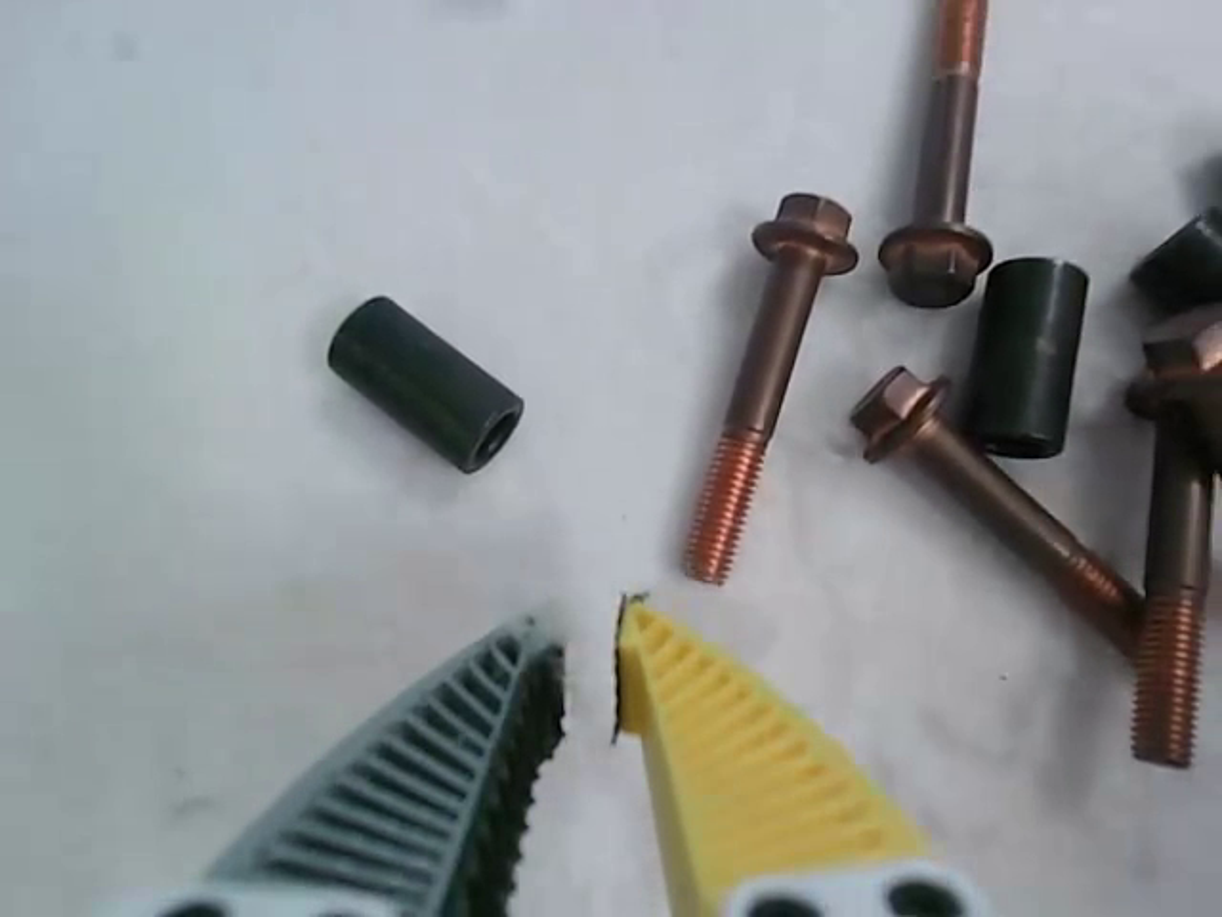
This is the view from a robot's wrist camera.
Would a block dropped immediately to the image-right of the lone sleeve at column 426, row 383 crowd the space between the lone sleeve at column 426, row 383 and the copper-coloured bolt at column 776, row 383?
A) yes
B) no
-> A
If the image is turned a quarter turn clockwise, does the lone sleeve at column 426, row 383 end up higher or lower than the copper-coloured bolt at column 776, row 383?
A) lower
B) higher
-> B
